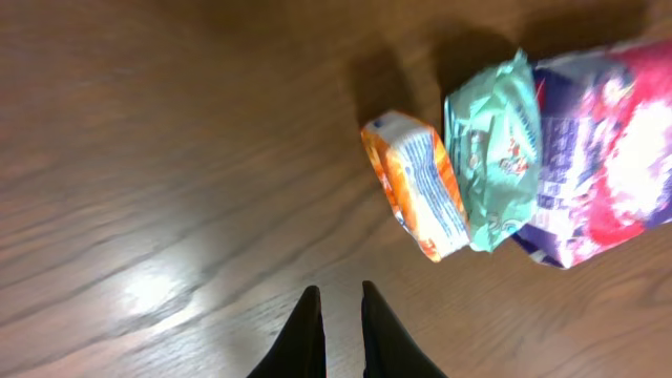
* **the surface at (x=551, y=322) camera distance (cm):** 32.7
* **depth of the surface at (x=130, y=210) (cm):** 17.2
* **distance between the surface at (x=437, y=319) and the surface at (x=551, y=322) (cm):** 14.3
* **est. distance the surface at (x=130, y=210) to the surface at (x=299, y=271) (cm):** 10.2
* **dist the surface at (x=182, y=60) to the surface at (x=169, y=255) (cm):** 10.2
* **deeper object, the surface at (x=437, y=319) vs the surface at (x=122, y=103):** surface at (x=437, y=319)
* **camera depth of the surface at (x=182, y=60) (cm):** 16.1
